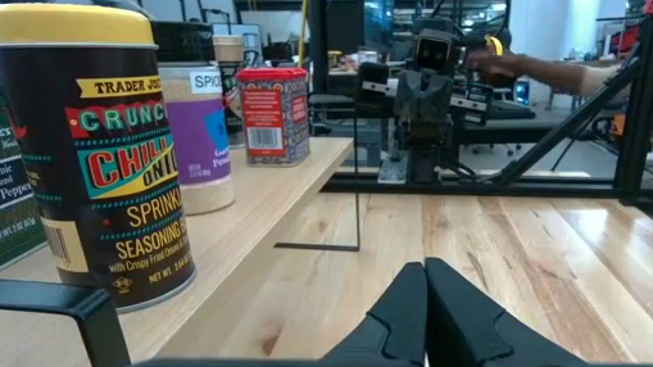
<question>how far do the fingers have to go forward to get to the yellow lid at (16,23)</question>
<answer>About 0.043 metres, forward only.</answer>
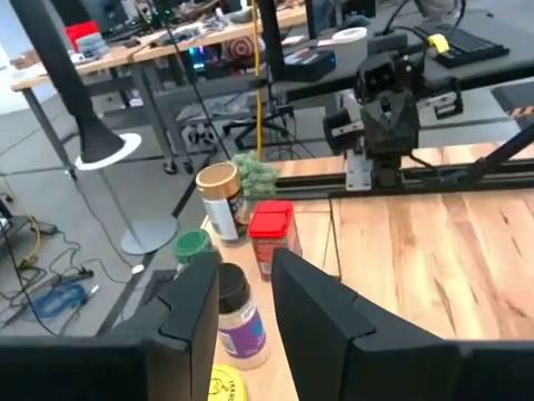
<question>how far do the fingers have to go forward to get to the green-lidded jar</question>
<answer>About 0.254 metres, forward only.</answer>
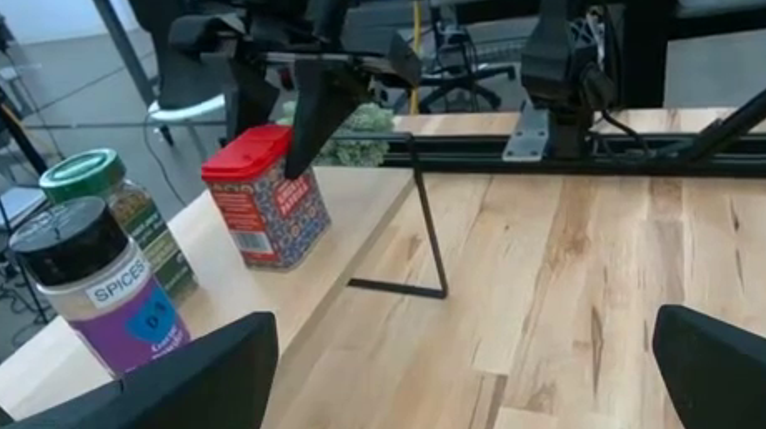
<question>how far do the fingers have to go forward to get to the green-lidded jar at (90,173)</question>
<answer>About 0.202 metres, forward only.</answer>
